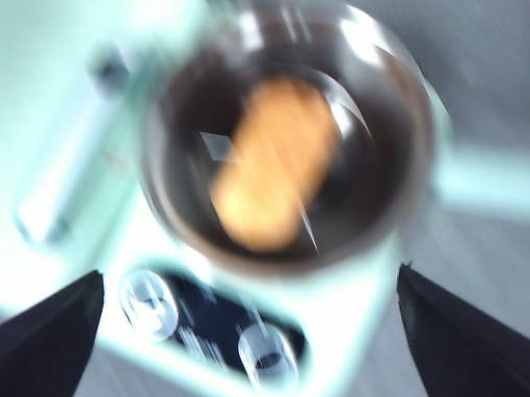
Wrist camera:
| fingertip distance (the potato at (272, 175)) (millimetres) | 124 |
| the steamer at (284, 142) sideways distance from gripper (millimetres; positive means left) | -17 |
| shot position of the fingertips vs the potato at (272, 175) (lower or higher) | lower |
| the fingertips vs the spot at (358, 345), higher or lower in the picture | higher |
